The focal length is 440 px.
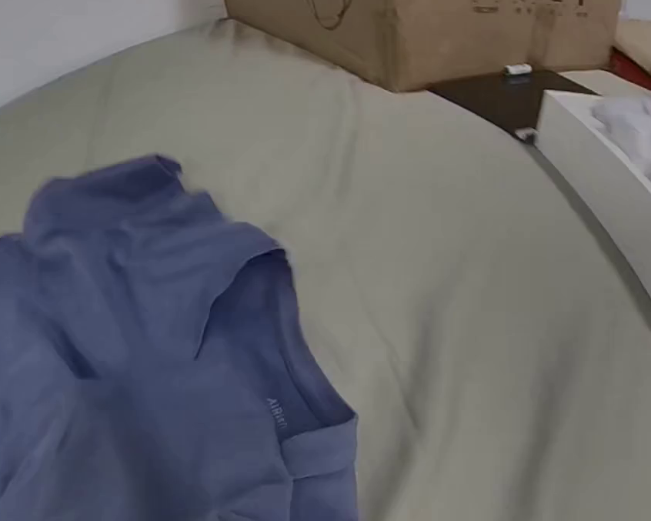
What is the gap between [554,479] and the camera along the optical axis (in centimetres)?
20.7

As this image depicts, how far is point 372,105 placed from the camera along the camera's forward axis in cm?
51.7

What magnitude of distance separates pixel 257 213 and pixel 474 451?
0.25 m

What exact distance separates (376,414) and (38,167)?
51.2 centimetres

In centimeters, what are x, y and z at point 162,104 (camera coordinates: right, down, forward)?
(-21.1, -22.6, 56.4)

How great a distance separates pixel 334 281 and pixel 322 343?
53 mm

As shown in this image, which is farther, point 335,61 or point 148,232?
point 335,61

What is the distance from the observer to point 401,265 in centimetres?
32.1

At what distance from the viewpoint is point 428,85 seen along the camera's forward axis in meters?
0.57

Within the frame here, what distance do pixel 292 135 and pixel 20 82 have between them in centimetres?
73.0

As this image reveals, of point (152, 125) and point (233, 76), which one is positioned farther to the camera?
point (233, 76)

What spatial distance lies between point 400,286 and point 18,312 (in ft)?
0.90

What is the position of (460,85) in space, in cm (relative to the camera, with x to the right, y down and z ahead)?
(19.1, -24.1, 56.9)

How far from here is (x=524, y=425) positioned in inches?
9.08

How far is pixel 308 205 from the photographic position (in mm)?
372

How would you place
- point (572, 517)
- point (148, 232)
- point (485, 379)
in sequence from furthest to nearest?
point (148, 232) > point (485, 379) > point (572, 517)

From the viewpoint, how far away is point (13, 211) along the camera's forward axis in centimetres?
41.1

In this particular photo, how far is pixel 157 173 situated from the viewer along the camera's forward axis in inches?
14.40

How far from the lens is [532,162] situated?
43.1 cm

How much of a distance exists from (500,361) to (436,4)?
0.47m

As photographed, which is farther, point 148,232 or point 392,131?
point 392,131

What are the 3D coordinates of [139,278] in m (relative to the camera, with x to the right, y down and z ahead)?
(-0.123, 0.009, 0.275)

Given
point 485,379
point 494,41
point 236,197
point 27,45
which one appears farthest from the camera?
point 27,45
